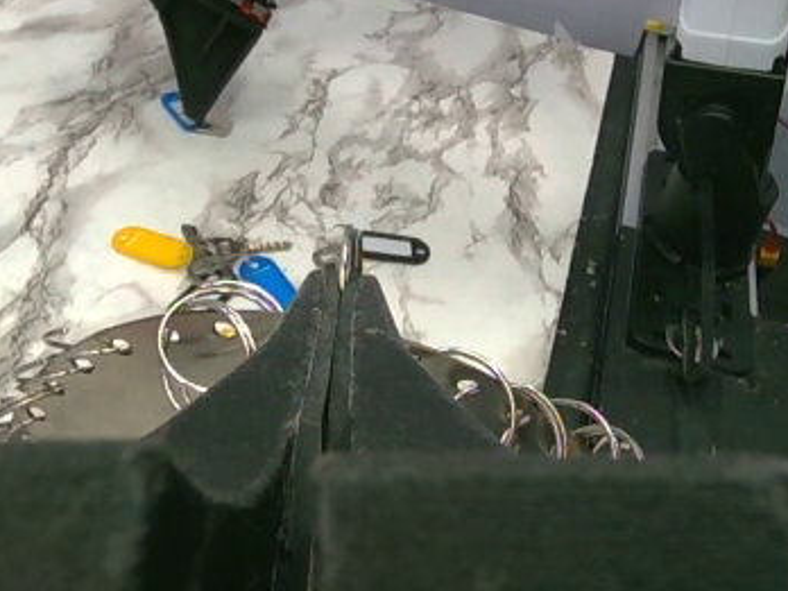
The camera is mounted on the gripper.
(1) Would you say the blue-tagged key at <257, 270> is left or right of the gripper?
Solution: Left.
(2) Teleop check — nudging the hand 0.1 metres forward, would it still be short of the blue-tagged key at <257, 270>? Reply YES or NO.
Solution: YES.
